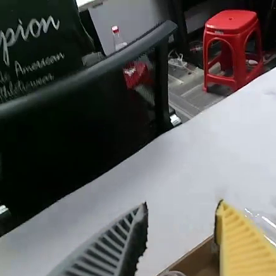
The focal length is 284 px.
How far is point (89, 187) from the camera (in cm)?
51.6
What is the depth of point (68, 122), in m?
0.518
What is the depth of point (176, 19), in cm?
205.4
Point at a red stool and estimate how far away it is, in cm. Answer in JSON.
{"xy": [232, 41], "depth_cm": 157.9}
